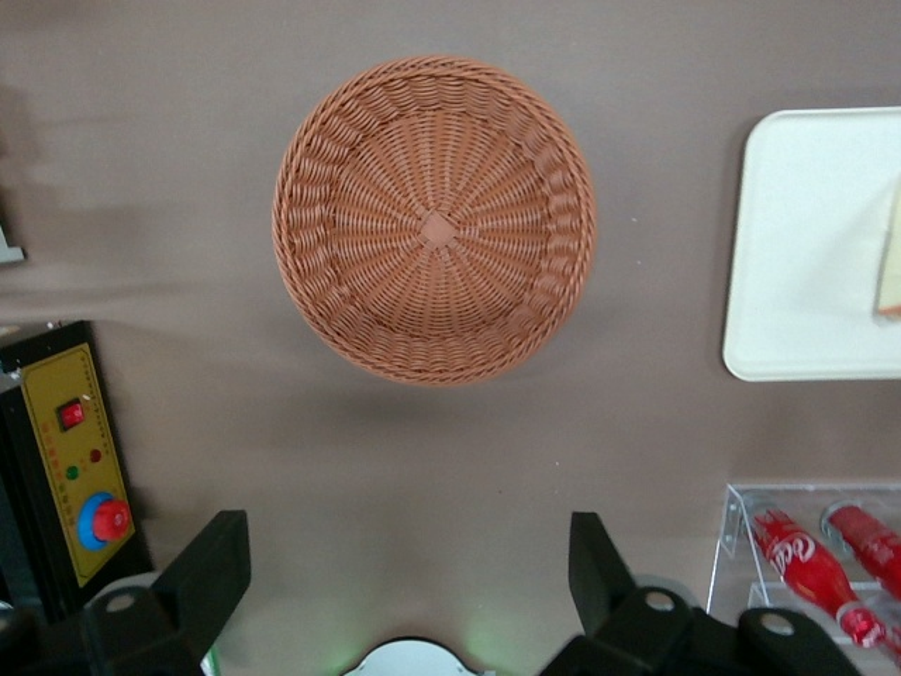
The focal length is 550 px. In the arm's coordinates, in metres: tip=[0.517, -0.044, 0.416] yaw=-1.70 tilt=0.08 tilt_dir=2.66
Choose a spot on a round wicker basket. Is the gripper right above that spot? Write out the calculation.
Round wicker basket: pixel (432, 210)
Going straight down, the gripper lands at: (451, 300)
Gap right in the picture ≈ -0.018 m
Gap up in the picture ≈ 0.088 m
Picture right, in the arm's axes = (cos(yaw), sin(yaw)) = (cos(-1.70), sin(-1.70)) = (-0.129, -0.992)
Picture up, in the arm's axes = (-sin(yaw), cos(yaw)) = (0.992, -0.129)
Move = gap right × picture right + gap up × picture up = -0.018 × (-0.129, -0.992) + 0.088 × (0.992, -0.129) = (0.090, 0.007) m
Target = tip + move = (0.517, -0.044) + (0.090, 0.007) = (0.607, -0.037) m
Distance to move = √(0.090² + 0.007²) = 0.090 m
Lined up (within 0.02 m)? 0.090 ≥ 0.02, so no
